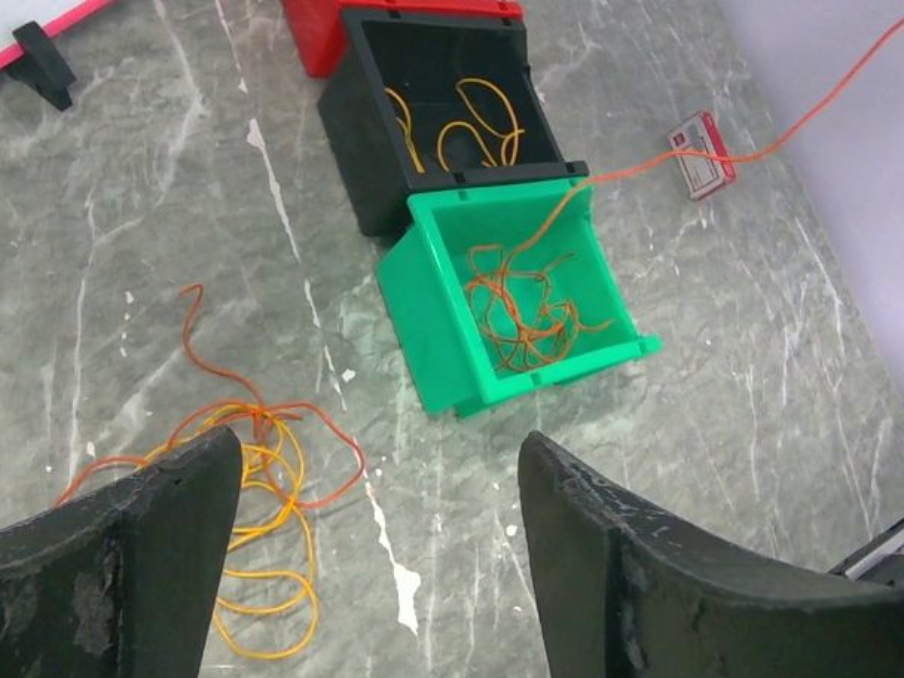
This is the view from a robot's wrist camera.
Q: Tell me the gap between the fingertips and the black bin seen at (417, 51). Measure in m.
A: 0.341
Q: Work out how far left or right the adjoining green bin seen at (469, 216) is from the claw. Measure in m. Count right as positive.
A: 0.042
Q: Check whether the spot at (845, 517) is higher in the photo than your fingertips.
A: no
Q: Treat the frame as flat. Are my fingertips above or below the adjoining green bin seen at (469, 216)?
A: below
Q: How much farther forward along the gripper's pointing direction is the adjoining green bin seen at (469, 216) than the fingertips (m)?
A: 0.224
